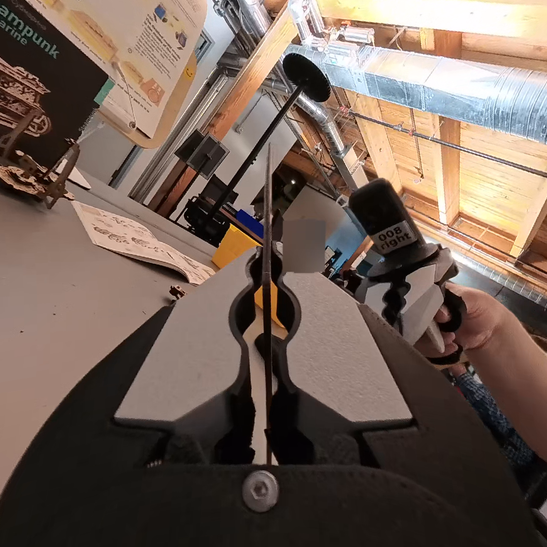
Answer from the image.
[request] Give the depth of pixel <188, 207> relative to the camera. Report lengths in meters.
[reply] I'd estimate 2.907 meters.
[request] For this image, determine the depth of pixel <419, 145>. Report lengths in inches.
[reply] Close to 193.2 inches.
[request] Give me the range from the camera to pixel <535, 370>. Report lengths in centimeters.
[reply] Estimated at 31.6 centimeters.
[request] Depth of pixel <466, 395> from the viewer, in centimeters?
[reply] Pixel <466, 395> sits about 168.5 centimeters away.
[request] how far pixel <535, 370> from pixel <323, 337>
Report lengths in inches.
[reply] About 13.8 inches apart.
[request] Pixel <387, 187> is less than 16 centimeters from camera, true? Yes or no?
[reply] No.
